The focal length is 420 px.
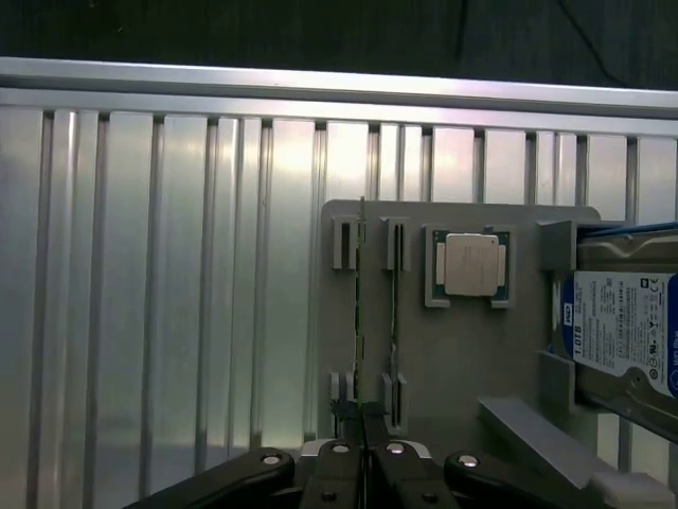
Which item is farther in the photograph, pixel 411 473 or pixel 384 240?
pixel 384 240

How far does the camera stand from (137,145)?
30.3cm

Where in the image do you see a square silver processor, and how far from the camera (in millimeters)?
(471, 264), 290 millimeters

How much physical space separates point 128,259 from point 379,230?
18.3cm

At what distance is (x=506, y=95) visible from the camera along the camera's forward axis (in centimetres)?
31.4

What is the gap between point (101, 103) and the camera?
11.91 inches

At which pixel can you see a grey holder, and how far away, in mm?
(456,360), 301 mm

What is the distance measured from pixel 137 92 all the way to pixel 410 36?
108.7cm

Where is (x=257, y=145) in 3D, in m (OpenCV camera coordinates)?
(-0.059, -0.084, 0.308)

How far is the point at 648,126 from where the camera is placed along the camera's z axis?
319 mm

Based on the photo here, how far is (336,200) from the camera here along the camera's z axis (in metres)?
0.303

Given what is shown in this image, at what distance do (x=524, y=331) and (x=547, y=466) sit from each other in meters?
0.112

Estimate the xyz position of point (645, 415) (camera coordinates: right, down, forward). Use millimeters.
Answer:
(159, 80, 213)

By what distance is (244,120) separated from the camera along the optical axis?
306mm

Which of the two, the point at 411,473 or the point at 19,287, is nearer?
the point at 411,473

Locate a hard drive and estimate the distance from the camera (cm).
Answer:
(625, 333), 22.7 cm

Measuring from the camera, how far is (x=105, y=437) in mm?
299

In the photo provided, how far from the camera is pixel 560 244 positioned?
0.280 meters

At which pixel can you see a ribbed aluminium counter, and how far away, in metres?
[159,318], 0.302 metres

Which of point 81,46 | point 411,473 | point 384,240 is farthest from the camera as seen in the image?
point 81,46

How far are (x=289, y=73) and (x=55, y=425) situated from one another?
1.012 feet

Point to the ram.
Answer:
[360, 306]
